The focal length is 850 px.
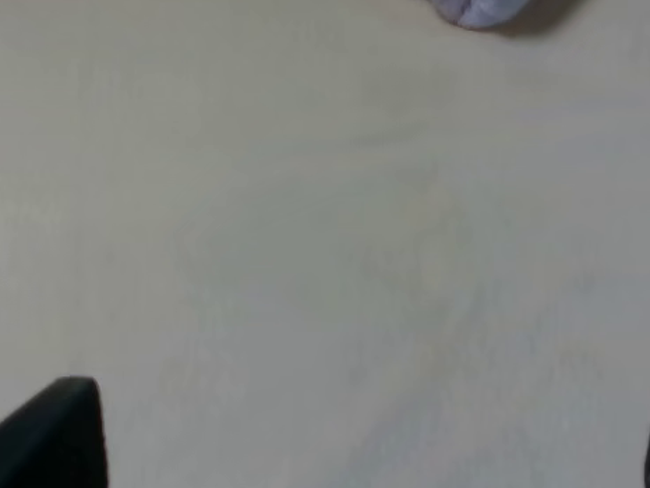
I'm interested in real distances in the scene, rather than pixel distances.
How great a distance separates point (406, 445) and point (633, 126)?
0.196m

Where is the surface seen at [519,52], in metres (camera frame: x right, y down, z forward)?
(0.104, -0.103, 0.453)

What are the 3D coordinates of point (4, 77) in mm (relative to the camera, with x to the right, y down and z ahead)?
(-183, -96, 490)

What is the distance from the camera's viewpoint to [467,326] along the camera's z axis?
38.1 centimetres

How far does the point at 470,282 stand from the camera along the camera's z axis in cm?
39.1

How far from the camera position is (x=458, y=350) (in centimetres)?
37.6

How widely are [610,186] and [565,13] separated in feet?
0.370

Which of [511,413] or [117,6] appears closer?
[511,413]

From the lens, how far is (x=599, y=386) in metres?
0.361

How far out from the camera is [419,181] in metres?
0.421

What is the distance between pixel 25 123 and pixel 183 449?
0.212 meters

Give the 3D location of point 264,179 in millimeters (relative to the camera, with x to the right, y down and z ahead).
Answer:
(-31, -33, 434)

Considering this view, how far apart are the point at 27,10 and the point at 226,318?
0.250 metres

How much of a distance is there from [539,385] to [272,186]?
16.3cm

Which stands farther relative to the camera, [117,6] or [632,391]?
[117,6]

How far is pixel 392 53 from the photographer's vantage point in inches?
18.23

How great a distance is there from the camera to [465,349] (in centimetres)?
37.6

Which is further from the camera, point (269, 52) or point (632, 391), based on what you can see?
point (269, 52)

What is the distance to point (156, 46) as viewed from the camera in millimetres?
487

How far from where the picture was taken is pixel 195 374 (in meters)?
0.387

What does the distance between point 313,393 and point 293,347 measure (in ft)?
0.078
